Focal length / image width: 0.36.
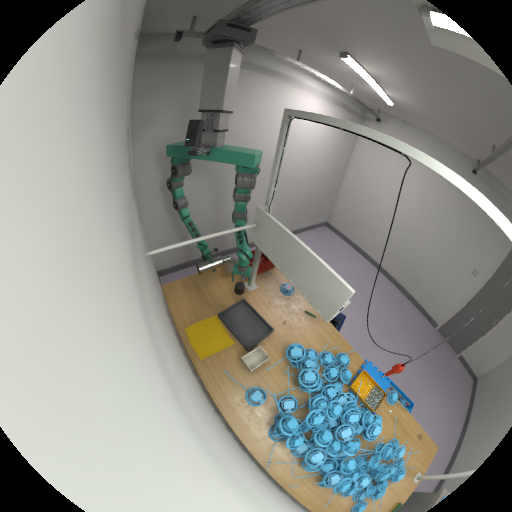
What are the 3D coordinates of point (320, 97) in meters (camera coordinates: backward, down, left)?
(-1.631, -1.998, -0.813)

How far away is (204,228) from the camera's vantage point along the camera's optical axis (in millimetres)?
2111

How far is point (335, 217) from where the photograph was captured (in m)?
3.504

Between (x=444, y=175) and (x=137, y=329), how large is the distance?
0.653 meters

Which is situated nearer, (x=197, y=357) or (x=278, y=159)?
(x=278, y=159)

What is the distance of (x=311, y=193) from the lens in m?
2.816

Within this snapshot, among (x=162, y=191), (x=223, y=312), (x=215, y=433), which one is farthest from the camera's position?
(x=162, y=191)

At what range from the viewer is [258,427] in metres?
0.649

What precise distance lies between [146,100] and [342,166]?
3.083 m

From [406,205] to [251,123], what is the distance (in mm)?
2594

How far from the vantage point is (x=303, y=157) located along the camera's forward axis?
2.208 meters

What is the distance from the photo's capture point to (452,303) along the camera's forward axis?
172.8 centimetres

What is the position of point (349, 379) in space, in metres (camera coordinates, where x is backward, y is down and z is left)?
(-0.863, 0.761, -0.576)

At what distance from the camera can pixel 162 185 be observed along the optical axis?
1485mm

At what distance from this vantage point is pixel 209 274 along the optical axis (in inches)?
53.43

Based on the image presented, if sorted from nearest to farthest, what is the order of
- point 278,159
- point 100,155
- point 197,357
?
point 100,155 < point 278,159 < point 197,357

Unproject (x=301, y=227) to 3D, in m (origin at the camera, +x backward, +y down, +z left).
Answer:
(-3.303, -0.523, -0.834)

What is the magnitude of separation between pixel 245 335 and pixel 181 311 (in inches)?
17.13

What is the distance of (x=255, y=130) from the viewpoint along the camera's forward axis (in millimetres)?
1613

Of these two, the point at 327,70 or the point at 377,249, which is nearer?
the point at 327,70

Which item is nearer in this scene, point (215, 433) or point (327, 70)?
point (215, 433)

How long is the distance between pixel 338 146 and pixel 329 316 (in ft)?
9.288

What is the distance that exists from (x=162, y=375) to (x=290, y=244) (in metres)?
0.675
